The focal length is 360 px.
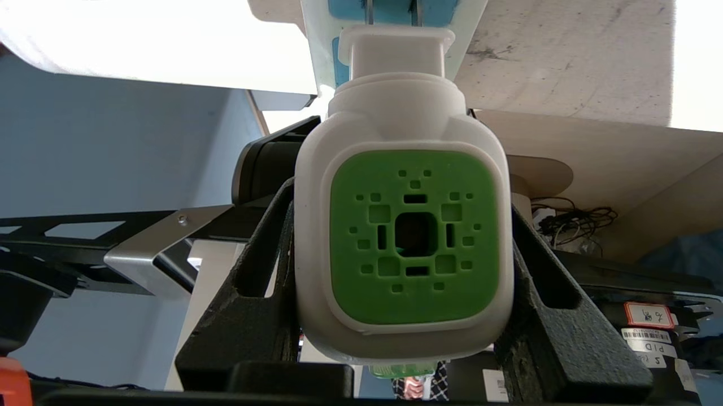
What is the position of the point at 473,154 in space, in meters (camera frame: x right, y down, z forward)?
(0.028, -0.013, 0.092)

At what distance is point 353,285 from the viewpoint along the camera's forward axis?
87 millimetres

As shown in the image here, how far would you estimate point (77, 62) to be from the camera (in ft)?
0.676

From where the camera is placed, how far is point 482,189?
0.301ft

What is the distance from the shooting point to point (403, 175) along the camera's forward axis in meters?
0.090

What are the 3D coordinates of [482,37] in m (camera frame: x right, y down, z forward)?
(0.059, -0.082, 0.178)

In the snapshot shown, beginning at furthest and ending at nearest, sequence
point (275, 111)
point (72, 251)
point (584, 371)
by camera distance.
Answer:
point (275, 111) > point (72, 251) > point (584, 371)

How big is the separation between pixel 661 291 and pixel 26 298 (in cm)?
69.5

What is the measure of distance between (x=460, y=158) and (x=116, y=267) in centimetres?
40.4

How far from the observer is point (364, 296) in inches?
3.40

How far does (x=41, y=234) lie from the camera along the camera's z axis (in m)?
0.368

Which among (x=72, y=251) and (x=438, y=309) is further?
(x=72, y=251)

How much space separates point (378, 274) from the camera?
3.42 inches

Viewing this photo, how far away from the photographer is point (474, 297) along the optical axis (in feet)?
0.289

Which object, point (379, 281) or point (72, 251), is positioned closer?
point (379, 281)

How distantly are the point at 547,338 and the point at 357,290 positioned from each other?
43 mm

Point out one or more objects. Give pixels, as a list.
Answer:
- power strip [346, 10]

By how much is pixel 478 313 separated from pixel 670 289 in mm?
469
